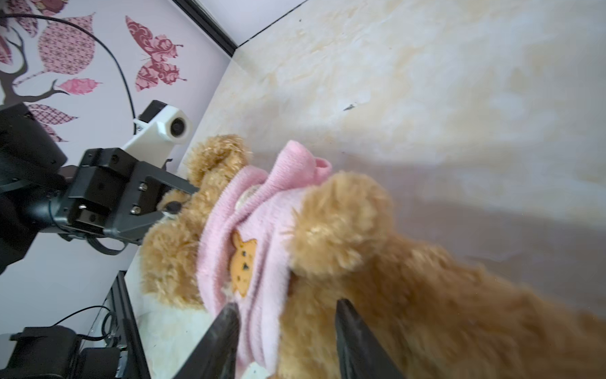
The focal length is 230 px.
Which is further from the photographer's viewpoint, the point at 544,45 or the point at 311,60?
the point at 311,60

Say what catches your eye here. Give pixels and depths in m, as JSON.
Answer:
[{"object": "orange bear-face emblem", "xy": [243, 264], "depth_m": 0.131}]

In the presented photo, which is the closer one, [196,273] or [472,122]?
[196,273]

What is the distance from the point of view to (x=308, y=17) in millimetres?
450

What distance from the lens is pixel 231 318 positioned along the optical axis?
0.271ft

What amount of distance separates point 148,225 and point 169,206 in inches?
1.34

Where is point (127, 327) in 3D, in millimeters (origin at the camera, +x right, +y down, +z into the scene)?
(-340, 251, 422)

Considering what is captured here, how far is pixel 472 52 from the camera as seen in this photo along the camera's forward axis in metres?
0.207

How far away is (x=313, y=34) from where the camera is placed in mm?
407

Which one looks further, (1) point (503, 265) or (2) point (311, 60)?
(2) point (311, 60)

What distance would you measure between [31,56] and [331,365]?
785 millimetres

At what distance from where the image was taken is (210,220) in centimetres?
14.9

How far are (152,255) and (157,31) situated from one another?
28.70 inches

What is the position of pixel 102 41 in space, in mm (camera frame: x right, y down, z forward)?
(-510, -353, 527)

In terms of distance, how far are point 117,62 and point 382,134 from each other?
0.703m

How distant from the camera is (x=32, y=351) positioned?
286 millimetres

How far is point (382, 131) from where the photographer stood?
233mm

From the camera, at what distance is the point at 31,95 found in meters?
0.454
